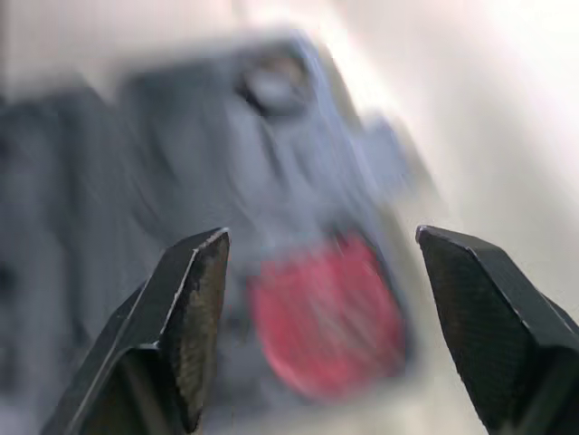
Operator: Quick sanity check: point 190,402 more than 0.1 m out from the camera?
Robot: nope
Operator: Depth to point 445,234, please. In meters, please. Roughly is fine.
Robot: 0.09 m
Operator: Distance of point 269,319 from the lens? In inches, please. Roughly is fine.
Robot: 6 in
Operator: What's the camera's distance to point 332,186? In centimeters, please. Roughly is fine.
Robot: 19 cm
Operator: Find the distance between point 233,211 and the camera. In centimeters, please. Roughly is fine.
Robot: 18 cm
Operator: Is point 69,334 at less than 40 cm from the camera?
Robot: yep
